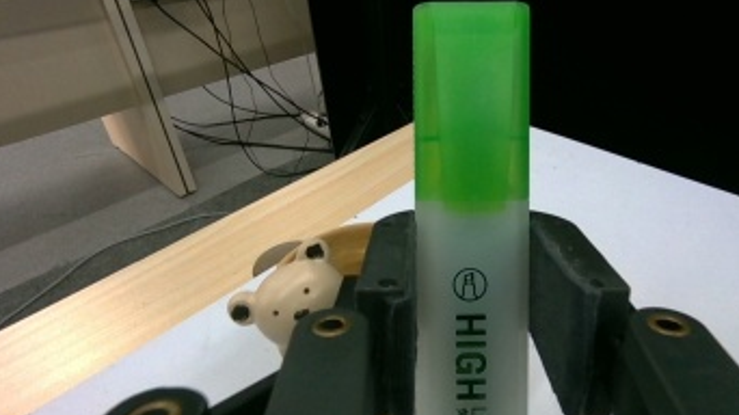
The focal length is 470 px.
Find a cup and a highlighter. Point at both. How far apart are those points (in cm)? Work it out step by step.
Cup: pixel (294, 292), depth ~ 14.1 cm
Highlighter: pixel (472, 228), depth ~ 8.9 cm
Offset across the image ~ 5.3 cm
Depth offset = 14.1 - 8.9 = 5.2 cm
Distance = sqrt(offset across the image**2 + depth offset**2) = sqrt(5.3**2 + 5.2**2) = 7.4 cm
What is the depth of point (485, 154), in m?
0.087
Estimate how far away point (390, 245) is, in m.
0.087
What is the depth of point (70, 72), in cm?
132.8
